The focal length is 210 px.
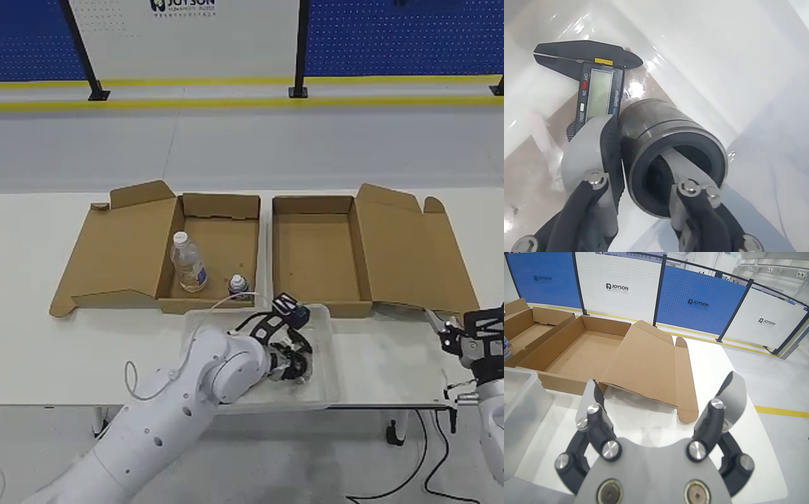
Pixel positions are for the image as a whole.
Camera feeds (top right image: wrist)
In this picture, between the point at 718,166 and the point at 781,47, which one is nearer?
the point at 718,166

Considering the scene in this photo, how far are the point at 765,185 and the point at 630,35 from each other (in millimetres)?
180

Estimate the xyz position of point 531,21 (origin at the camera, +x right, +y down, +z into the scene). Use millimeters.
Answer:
(-88, -74, 142)

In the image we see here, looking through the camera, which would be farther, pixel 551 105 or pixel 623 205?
pixel 623 205

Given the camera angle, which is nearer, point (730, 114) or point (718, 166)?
point (718, 166)

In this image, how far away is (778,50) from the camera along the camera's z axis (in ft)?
0.638

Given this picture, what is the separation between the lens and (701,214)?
81 millimetres

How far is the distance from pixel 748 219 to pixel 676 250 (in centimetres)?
7.6

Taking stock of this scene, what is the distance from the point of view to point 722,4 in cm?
17.7

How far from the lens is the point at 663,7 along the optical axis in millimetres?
165

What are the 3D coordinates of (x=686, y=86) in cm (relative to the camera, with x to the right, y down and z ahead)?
(2.4, -3.2, 17.6)

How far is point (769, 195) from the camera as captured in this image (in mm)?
209

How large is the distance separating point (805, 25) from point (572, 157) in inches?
8.93

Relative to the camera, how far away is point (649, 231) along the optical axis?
0.597ft

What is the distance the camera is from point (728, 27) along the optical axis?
0.591 feet

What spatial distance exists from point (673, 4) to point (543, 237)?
174 millimetres

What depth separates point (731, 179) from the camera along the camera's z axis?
0.196 m

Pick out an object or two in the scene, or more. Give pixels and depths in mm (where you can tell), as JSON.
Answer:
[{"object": "caliper", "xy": [598, 91], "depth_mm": 141}, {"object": "clear bin", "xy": [709, 1]}]
